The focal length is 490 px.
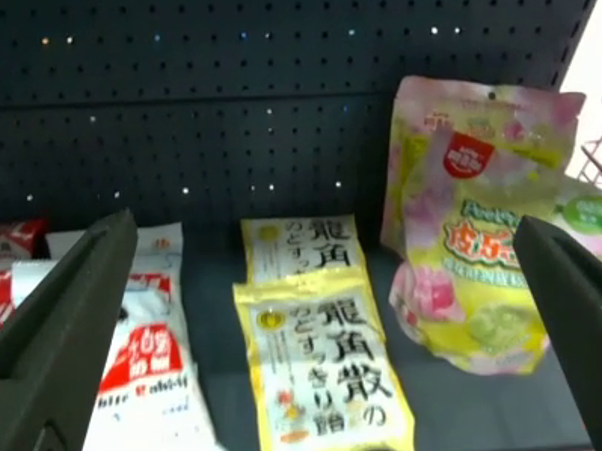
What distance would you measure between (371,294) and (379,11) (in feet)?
0.825

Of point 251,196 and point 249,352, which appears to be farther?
point 251,196

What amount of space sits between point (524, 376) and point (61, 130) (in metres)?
0.473

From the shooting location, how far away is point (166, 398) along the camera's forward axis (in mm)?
363

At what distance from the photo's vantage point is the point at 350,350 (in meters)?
0.418

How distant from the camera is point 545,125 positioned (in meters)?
0.445

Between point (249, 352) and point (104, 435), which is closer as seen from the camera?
point (104, 435)

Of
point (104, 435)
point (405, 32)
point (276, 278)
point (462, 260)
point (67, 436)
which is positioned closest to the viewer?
point (67, 436)

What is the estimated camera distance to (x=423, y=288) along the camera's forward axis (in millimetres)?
426

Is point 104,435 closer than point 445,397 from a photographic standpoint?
Yes

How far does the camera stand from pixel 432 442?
388mm

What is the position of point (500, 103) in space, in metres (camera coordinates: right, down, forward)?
(0.172, -0.105, 0.439)

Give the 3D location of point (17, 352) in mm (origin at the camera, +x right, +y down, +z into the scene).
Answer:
(-49, 22, 84)

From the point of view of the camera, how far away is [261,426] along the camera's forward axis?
37.7 cm

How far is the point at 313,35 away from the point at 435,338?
0.280 meters

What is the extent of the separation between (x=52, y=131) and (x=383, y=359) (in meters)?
0.363

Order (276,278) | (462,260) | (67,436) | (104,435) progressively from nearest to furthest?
(67,436)
(104,435)
(462,260)
(276,278)

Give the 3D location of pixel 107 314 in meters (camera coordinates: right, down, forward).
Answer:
(-0.043, 0.020, 0.109)

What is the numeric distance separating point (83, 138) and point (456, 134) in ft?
1.090

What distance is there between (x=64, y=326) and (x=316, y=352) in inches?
13.46

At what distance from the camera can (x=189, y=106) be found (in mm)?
457

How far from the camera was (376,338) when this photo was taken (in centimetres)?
43.7

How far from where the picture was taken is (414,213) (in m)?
0.410
